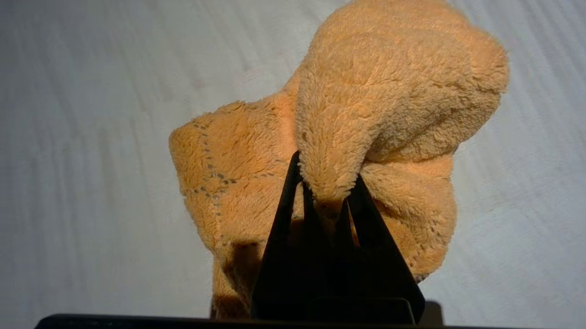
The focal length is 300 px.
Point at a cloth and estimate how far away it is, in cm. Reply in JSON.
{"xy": [388, 91], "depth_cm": 9.6}
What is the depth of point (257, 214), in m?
0.128
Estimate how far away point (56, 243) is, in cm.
16.9
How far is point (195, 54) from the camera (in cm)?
19.4
